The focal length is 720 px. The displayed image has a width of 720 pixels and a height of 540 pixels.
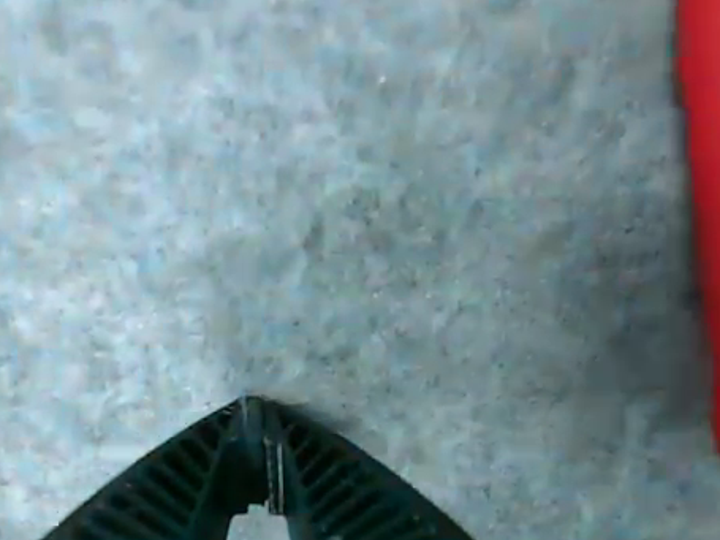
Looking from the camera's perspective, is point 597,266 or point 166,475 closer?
point 166,475

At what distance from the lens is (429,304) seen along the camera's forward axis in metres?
0.131

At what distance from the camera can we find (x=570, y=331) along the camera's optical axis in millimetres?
134

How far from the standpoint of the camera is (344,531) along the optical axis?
0.094 meters

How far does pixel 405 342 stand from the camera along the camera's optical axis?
132 mm

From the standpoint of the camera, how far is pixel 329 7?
0.118 metres

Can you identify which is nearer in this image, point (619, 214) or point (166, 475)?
point (166, 475)

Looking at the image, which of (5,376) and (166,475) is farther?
(5,376)

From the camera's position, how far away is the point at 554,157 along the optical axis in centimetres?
12.6

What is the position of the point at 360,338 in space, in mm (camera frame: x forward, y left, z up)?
(132, 0, -12)

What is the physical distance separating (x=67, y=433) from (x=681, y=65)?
12.5cm

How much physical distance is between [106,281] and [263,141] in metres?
0.038

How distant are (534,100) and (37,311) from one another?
0.308 ft

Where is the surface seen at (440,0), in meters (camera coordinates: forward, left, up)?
(0.119, -0.013, 0.043)

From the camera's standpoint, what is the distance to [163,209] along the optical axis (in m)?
0.123

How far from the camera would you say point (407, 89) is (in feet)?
0.400

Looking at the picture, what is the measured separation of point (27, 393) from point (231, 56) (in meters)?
0.072
